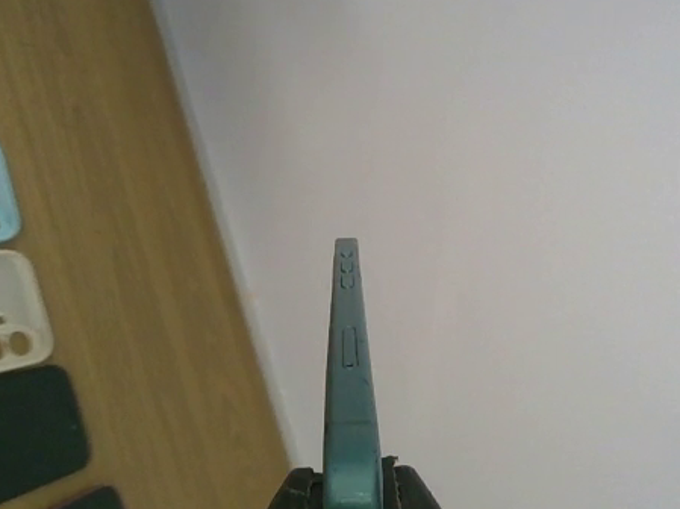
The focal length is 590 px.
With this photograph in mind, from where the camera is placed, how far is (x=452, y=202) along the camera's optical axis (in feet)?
1.63

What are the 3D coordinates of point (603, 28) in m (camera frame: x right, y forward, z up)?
(0.190, 0.432, 0.163)

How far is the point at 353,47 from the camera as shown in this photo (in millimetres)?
531

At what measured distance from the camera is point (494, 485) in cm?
49.7

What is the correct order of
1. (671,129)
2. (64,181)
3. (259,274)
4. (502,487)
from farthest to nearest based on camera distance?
1. (259,274)
2. (502,487)
3. (64,181)
4. (671,129)

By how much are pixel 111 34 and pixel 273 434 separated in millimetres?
392

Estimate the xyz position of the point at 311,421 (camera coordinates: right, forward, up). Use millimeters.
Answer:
(-29, 581, -166)

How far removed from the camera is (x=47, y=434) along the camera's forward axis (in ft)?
1.20

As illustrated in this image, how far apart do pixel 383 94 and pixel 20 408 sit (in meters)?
0.37

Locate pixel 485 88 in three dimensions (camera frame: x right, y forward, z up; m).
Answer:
(0.115, 0.477, 0.131)

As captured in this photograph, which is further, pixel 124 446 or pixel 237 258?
pixel 237 258

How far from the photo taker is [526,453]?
481 mm

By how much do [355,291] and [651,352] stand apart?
37.8 cm

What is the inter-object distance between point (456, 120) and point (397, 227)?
0.10m

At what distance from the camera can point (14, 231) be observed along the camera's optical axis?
394mm

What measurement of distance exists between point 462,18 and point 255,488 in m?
0.43

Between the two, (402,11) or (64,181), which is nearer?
(64,181)

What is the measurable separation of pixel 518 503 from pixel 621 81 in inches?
13.59

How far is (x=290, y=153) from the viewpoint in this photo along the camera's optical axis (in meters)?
0.57

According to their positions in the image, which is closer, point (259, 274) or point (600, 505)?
point (600, 505)

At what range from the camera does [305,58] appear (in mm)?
556

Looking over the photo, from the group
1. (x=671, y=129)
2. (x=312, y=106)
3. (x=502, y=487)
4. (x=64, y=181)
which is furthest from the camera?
(x=312, y=106)

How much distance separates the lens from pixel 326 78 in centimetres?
54.6
